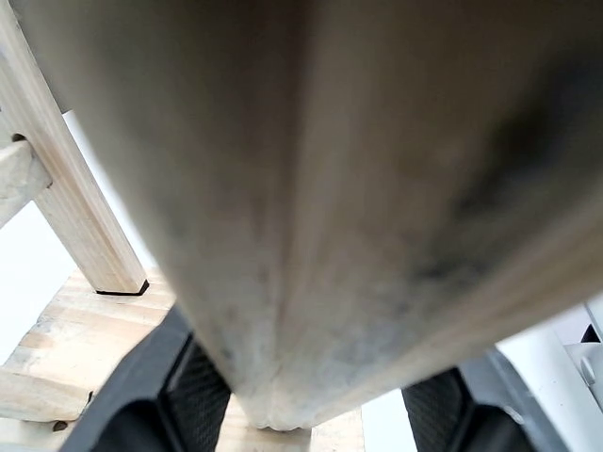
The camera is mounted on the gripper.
> Distance between the surface at <39, 359> and the surface at <138, 77> please
(Unit: mm) Format: JSON
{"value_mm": 251}
> From where this photo was taken, how far away is the surface at <41, 186>? (Unit: mm) Format: JSON
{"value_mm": 153}
> Do you think the surface at <138, 77> or the surface at <31, 90> is closer to the camera? Format: JSON
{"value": "surface at <138, 77>"}
> Camera-wise, the surface at <39, 359> or the surface at <155, 104>, which is closer? Format: JSON
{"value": "surface at <155, 104>"}
> Of the surface at <374, 95> and the surface at <52, 194>, which has the smaller depth? Format: JSON
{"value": "surface at <374, 95>"}
> Estimate the true distance between the surface at <374, 95> and the surface at <31, 90>. (Unit: mm) Format: JSON
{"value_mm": 190}
